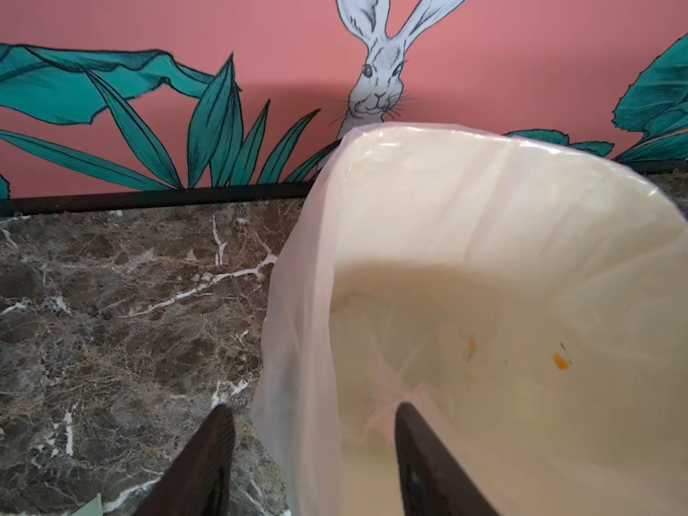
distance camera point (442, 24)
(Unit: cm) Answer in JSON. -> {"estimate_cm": 32}
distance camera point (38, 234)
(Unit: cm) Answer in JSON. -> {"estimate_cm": 37}
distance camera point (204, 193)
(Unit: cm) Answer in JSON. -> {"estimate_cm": 45}
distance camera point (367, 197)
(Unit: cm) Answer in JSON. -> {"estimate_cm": 22}
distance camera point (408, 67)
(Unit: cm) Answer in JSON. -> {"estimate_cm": 35}
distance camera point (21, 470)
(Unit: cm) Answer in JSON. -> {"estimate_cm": 29}
